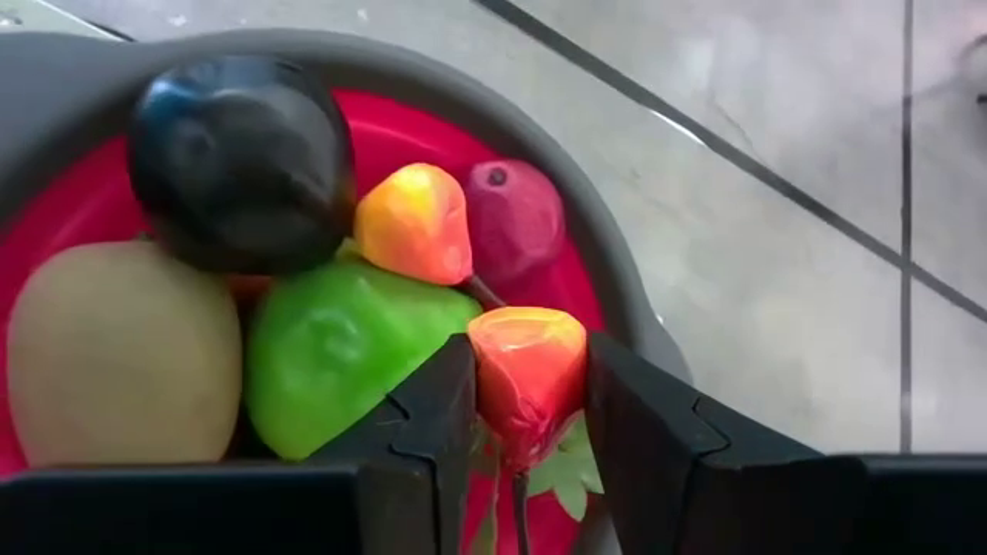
The distance between the camera and the dark round fruit at (238, 148) comes out to 11.8 cm.
The dark round fruit at (238, 148) measures 5.2 cm across.
The camera is separated from the kiwi at (125, 370) by 11.6 cm.
